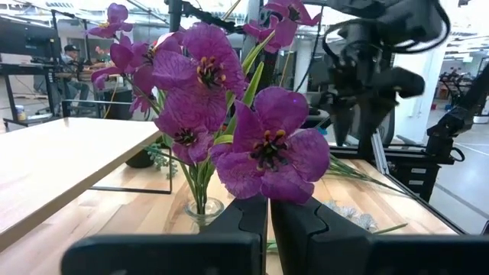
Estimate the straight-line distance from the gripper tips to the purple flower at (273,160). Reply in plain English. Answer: Around 2.5 centimeters, I'd say.
